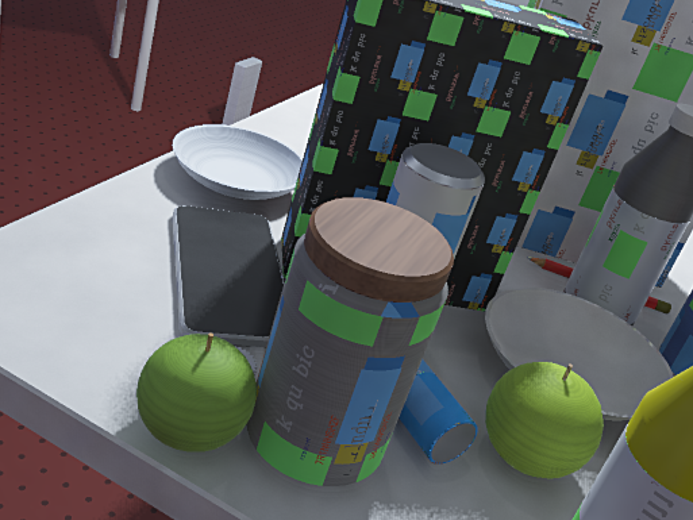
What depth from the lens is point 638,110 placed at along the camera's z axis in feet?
2.187

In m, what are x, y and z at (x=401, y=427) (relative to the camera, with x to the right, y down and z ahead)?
(0.033, 0.099, 0.500)

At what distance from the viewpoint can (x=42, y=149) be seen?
202.5 centimetres

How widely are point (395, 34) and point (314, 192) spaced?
0.392 ft

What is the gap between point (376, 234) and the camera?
15.80 inches

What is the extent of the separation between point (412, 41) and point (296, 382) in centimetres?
22.8

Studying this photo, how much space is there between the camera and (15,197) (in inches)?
71.66

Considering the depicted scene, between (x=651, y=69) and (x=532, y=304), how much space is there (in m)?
0.210

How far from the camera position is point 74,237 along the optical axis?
22.52 inches

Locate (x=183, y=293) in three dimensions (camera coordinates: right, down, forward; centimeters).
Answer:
(-10.4, 2.1, 53.8)

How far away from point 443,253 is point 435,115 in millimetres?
164

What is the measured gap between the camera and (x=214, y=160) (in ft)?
2.338

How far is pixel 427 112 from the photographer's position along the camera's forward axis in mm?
538

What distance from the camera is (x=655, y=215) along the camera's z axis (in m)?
0.591

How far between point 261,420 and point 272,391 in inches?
0.87

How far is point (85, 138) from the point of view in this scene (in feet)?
6.983

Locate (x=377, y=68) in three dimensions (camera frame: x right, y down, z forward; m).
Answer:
(0.019, -0.120, 0.518)

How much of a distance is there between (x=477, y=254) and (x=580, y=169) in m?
0.156
